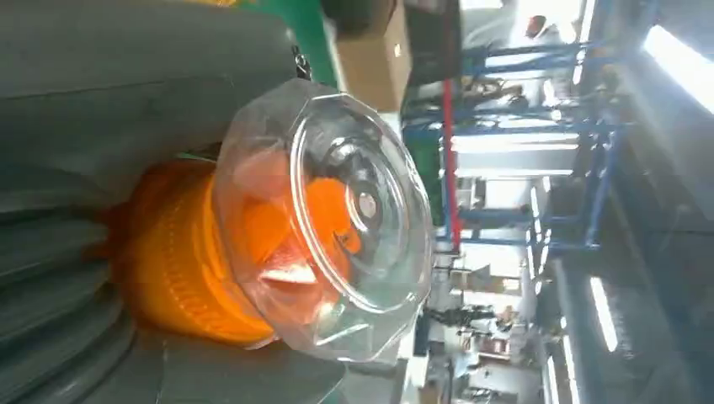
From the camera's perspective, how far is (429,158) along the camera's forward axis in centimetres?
284.2

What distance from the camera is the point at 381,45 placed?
79.6cm

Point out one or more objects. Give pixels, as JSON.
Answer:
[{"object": "clear cap", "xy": [338, 215]}]

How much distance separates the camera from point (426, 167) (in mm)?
2879

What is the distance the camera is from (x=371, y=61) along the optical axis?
0.830 metres

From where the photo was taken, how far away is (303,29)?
689 millimetres
